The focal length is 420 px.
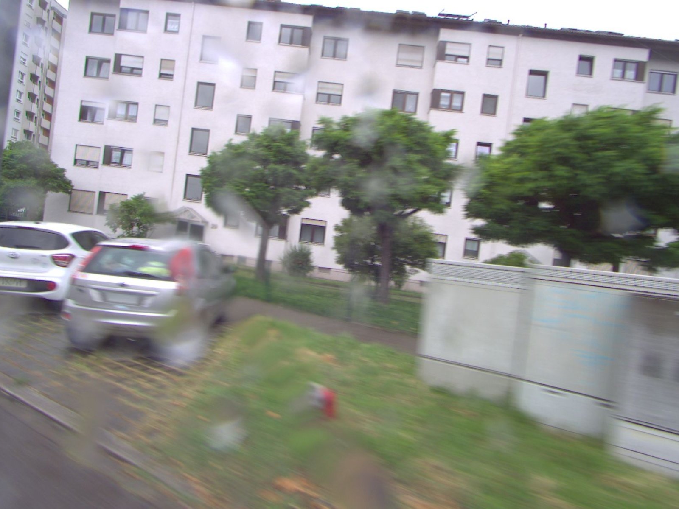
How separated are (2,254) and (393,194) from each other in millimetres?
7251

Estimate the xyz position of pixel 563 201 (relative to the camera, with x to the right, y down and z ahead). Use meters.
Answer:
(4.62, -1.05, 8.78)

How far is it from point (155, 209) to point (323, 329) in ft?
57.4

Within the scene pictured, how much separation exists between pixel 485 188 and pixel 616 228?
2.71 meters

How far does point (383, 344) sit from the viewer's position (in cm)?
758

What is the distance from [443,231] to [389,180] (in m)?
16.2

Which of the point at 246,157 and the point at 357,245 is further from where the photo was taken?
the point at 357,245

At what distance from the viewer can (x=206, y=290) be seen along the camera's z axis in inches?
236

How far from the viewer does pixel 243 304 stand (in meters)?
10.4

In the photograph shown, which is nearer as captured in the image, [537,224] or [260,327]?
[260,327]

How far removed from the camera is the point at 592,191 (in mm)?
7530

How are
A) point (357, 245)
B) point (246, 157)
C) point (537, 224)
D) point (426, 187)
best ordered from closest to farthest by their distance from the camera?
point (537, 224) → point (426, 187) → point (246, 157) → point (357, 245)

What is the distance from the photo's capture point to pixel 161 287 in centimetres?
509

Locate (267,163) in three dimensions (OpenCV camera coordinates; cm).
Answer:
(-222, -267, 1292)

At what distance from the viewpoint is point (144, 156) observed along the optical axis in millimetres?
25563

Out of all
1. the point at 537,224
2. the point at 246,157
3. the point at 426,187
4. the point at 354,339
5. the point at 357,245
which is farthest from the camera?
the point at 357,245

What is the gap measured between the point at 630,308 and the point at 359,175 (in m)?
6.38

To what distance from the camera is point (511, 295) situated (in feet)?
15.7

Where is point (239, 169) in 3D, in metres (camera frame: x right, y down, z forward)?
(-2.89, -2.35, 12.09)

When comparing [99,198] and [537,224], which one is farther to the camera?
[99,198]

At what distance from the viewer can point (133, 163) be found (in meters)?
25.6

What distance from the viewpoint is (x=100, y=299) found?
196 inches

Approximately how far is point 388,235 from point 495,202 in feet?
8.99
